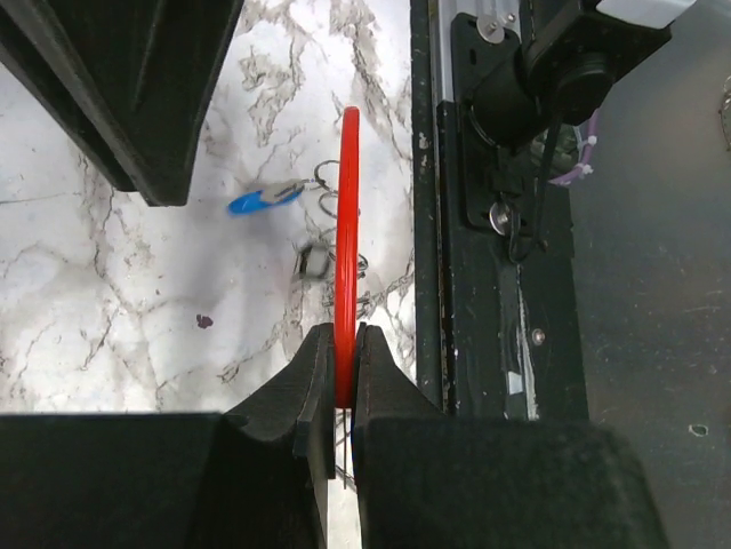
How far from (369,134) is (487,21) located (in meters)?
0.18

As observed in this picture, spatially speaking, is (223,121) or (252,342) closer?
(252,342)

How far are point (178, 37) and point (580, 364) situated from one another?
1.159ft

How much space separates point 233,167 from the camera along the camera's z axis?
286mm

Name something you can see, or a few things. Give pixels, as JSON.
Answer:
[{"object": "red keyring", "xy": [345, 206]}]

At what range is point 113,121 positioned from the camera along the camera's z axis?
0.13 meters

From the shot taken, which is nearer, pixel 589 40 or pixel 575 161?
pixel 589 40

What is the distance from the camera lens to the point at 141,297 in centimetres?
24.9

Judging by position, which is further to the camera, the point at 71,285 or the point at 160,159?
the point at 71,285

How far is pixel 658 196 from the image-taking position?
0.45 metres

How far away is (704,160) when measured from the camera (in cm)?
49.9

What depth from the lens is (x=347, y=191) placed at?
0.441 feet

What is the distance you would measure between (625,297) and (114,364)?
404 millimetres

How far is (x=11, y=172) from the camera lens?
0.24m

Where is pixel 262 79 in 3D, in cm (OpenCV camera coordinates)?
(-7.4, -13.8, 30.8)

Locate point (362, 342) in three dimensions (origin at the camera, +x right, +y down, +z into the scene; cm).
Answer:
(-0.2, 1.7, 12.3)

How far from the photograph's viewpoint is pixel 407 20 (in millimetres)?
374

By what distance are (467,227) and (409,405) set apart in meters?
0.28
